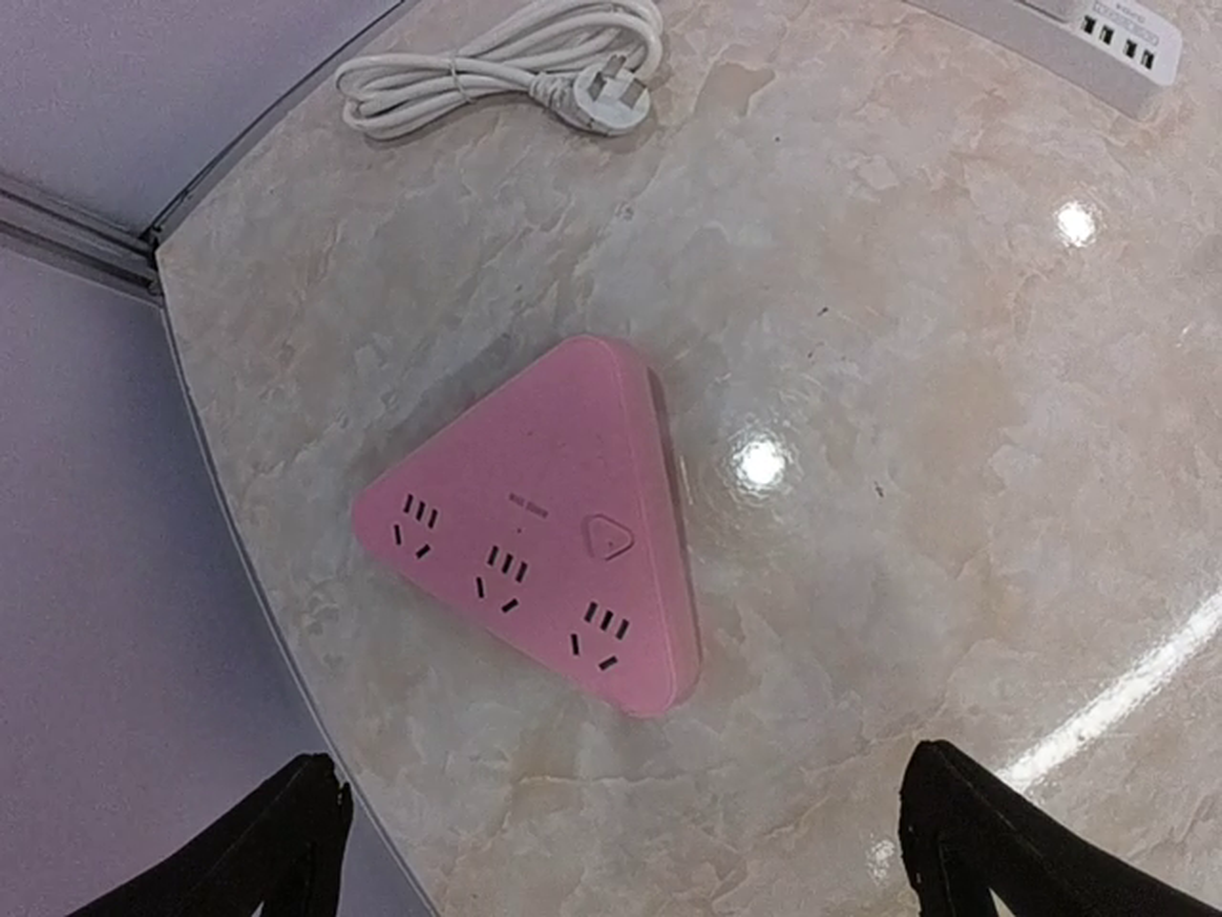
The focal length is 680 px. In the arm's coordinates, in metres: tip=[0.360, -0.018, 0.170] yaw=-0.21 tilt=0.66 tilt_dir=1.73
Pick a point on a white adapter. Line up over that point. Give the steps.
White adapter: pixel (1117, 48)
Where the gripper would land: (733, 650)
Error right in the picture ≈ 0.197 m
Error up in the picture ≈ 0.240 m
Picture right, in the arm's axes = (cos(yaw), sin(yaw)) = (cos(-0.21), sin(-0.21)) = (0.978, -0.208)
Picture up, in the arm's axes = (-sin(yaw), cos(yaw)) = (0.208, 0.978)
Move = error right * picture right + error up * picture up = 0.197 * (0.978, -0.208) + 0.240 * (0.208, 0.978) = (0.243, 0.194) m
New position = tip + move = (0.360, -0.018) + (0.243, 0.194) = (0.603, 0.176) m
Length of the move = sqrt(0.243^2 + 0.194^2) = 0.311 m
Lined up already (within 0.02 m)? 0.311 >= 0.02, so no
